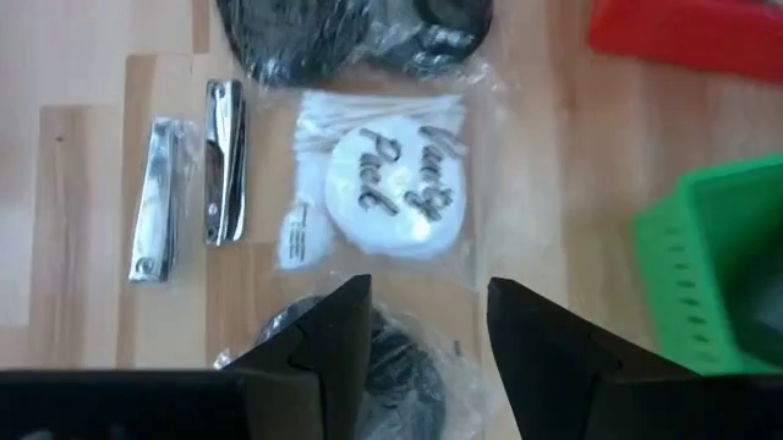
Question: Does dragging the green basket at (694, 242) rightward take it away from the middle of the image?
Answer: yes

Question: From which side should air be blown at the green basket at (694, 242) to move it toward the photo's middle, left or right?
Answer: right

